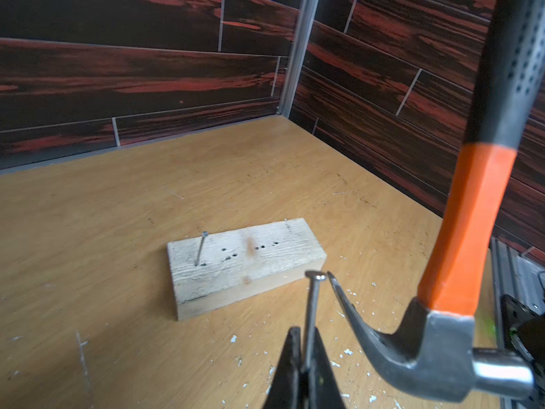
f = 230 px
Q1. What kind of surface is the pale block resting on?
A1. A light brown wooden tabletop

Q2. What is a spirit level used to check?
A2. It is used to check whether a surface is perfectly horizontal or vertical.

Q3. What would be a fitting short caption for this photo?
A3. Hammer and nail near a wooden block

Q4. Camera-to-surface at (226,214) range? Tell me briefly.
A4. The surface at (226,214) sits about 0.401 m away.

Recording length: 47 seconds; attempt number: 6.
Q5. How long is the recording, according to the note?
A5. 47 seconds

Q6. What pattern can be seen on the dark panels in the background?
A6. They have a streaky reddish and black wood-grain pattern.

